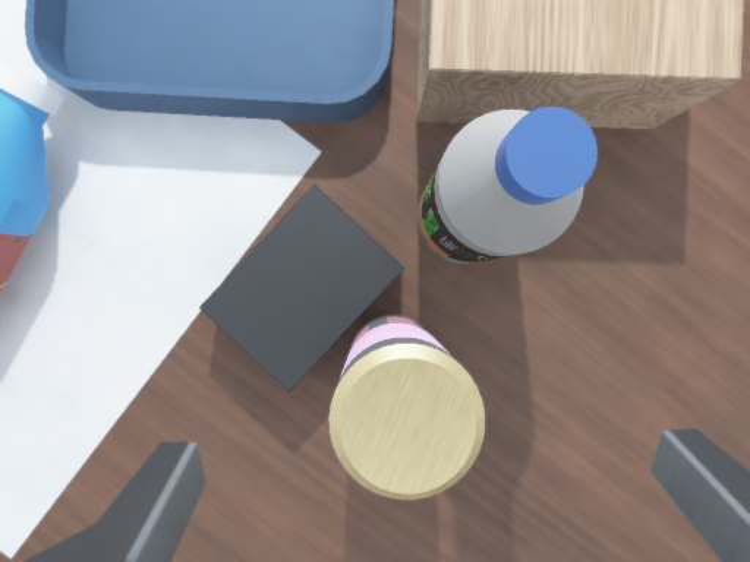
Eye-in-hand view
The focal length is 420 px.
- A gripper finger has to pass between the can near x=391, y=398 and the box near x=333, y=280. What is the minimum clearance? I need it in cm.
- Approx. 0.6 cm.
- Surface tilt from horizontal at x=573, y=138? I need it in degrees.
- Approx. 0°.
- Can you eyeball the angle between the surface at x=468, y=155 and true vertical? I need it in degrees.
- Approx. 34°.
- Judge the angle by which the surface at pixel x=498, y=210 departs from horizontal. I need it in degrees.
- Approx. 56°.
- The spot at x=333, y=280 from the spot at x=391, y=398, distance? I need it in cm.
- Approx. 11.3 cm.
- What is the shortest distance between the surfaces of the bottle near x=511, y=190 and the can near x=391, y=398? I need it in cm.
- Approx. 4.4 cm.
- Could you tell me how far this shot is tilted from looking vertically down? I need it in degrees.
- Approx. 0°.
